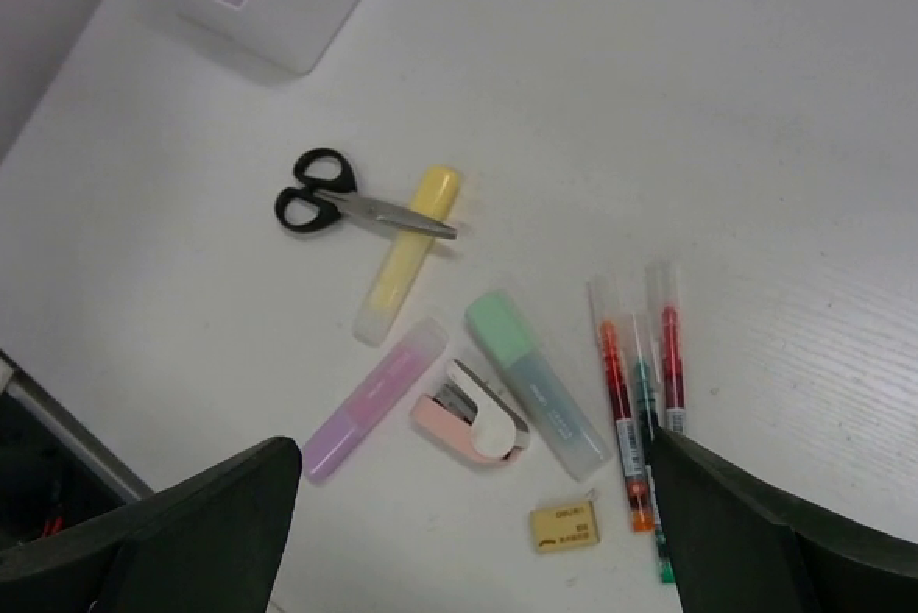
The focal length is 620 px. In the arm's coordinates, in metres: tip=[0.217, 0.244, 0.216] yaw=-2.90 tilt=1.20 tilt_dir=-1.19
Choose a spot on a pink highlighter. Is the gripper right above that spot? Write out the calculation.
Pink highlighter: pixel (390, 379)
Where the gripper would land: (608, 505)
Gap right in the picture ≈ -0.125 m
Gap up in the picture ≈ 0.078 m
Picture right, in the arm's axes = (cos(yaw), sin(yaw)) = (cos(-2.90), sin(-2.90)) = (-0.971, -0.239)
Picture up, in the arm's axes = (-sin(yaw), cos(yaw)) = (0.239, -0.971)
Move = gap right * picture right + gap up * picture up = -0.125 * (-0.971, -0.239) + 0.078 * (0.239, -0.971) = (0.140, -0.046) m
New position = tip + move = (0.217, 0.244) + (0.140, -0.046) = (0.357, 0.198) m
Length of the move = sqrt(0.140^2 + (-0.046)^2) = 0.147 m
Lined up (within 0.02 m)? 0.147 >= 0.02, so no
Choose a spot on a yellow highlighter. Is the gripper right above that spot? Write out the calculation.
Yellow highlighter: pixel (435, 195)
Where the gripper would land: (608, 505)
Gap right in the picture ≈ -0.092 m
Gap up in the picture ≈ 0.191 m
Picture right, in the arm's axes = (cos(yaw), sin(yaw)) = (cos(-2.90), sin(-2.90)) = (-0.971, -0.239)
Picture up, in the arm's axes = (-sin(yaw), cos(yaw)) = (0.239, -0.971)
Move = gap right * picture right + gap up * picture up = -0.092 * (-0.971, -0.239) + 0.191 * (0.239, -0.971) = (0.135, -0.163) m
New position = tip + move = (0.217, 0.244) + (0.135, -0.163) = (0.352, 0.081) m
Length of the move = sqrt(0.135^2 + (-0.163)^2) = 0.212 m
Lined up (within 0.02 m)? 0.212 >= 0.02, so no
